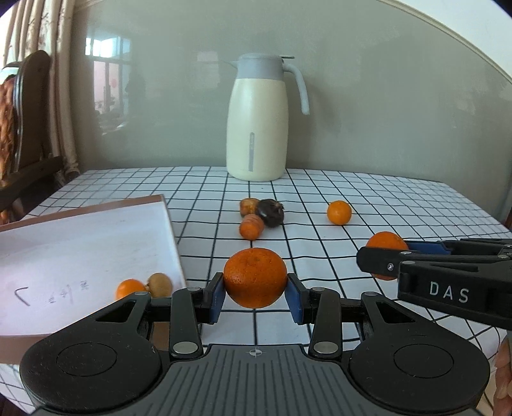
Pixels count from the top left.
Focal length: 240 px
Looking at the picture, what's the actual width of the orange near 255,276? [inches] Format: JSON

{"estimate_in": 1.4}

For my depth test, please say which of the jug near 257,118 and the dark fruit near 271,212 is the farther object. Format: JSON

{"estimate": "jug"}

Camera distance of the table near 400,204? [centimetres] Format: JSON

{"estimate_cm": 43.7}

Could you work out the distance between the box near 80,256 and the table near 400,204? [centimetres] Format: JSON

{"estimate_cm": 56.7}

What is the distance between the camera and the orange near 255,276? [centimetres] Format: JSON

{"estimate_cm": 12.9}

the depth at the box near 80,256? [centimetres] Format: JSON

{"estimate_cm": 24.3}

